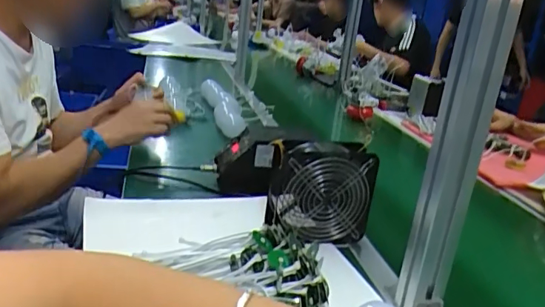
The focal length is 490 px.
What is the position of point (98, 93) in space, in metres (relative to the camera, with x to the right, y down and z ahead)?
(-0.812, -0.281, 2.287)

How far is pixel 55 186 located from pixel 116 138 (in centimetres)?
13.4

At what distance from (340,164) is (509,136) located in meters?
0.729

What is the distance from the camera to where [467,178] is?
55.4cm

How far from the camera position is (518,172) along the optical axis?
122.3cm

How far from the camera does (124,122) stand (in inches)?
35.10

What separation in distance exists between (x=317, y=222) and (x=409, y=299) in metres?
0.194

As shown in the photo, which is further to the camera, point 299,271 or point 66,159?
point 66,159

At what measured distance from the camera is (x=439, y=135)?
56.3 centimetres

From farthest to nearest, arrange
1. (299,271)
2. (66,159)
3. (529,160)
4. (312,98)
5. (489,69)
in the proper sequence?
1. (312,98)
2. (529,160)
3. (66,159)
4. (299,271)
5. (489,69)

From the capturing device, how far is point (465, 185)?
0.556 meters

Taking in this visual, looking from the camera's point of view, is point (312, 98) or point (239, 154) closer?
point (239, 154)

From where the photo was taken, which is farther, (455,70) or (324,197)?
(324,197)

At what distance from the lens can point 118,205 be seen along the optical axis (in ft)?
2.445

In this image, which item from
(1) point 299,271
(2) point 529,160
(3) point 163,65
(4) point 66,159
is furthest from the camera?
(3) point 163,65

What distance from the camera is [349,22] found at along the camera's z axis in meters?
2.580

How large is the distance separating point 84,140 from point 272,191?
13.26 inches

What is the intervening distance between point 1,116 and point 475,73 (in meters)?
0.710

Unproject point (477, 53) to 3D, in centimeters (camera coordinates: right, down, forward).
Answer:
(21.0, -10.2, 50.4)

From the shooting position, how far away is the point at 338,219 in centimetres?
74.8

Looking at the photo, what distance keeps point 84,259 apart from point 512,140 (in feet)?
3.908

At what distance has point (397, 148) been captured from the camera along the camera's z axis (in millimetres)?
2203

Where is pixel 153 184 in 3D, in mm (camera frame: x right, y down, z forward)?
(-221, 57, 915)
